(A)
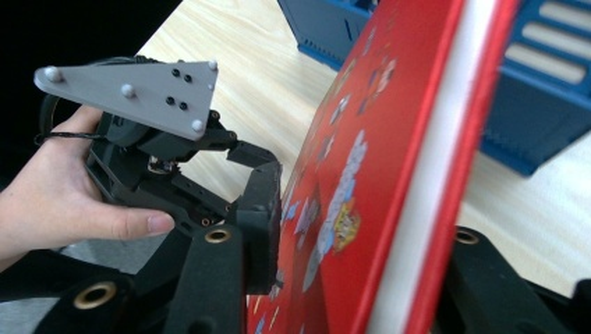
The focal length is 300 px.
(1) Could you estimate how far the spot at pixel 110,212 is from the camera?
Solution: ~186 millimetres.
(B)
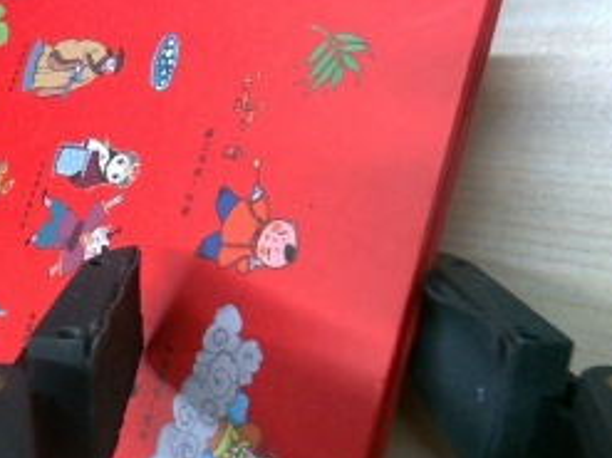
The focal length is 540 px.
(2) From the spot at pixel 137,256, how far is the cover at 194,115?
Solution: ~29 millimetres.
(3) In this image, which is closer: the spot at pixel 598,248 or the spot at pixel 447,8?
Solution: The spot at pixel 447,8.
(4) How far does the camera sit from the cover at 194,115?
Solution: ~100 millimetres.
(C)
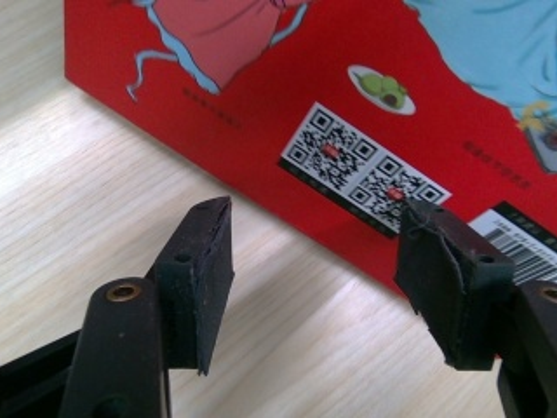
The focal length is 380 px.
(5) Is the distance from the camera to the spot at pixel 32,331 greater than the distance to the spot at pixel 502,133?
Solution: Yes.
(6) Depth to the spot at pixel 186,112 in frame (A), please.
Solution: ~160 millimetres.
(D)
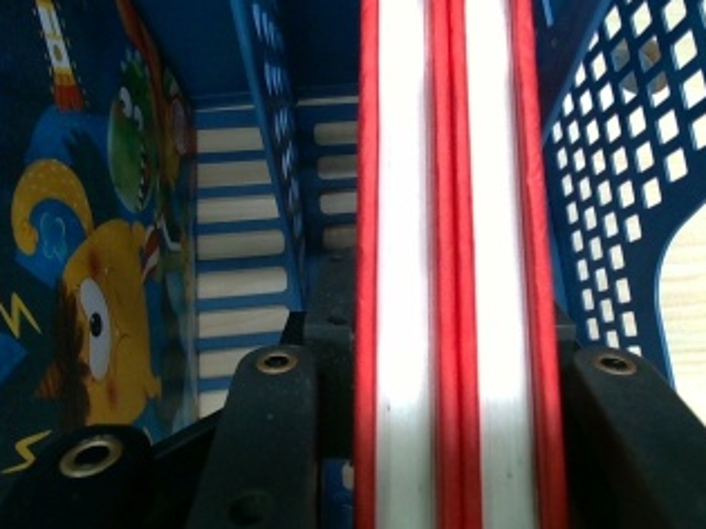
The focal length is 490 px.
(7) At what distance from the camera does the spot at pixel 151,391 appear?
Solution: ~218 millimetres.
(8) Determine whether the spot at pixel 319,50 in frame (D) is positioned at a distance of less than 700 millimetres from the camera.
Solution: Yes.
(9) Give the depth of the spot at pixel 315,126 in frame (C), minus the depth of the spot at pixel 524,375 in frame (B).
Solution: 21 millimetres.
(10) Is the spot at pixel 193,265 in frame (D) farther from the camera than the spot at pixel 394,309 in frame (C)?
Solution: Yes.
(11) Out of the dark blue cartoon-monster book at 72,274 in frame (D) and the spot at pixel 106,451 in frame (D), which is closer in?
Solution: The spot at pixel 106,451 in frame (D).
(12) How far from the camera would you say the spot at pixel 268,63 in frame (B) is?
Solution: ~95 millimetres.
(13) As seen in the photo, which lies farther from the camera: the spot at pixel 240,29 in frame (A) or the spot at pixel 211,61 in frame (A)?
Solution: The spot at pixel 240,29 in frame (A).
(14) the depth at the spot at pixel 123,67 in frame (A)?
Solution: ~143 millimetres.
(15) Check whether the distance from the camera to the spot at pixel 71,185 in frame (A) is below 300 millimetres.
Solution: Yes.
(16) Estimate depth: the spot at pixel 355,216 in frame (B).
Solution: ~80 millimetres.
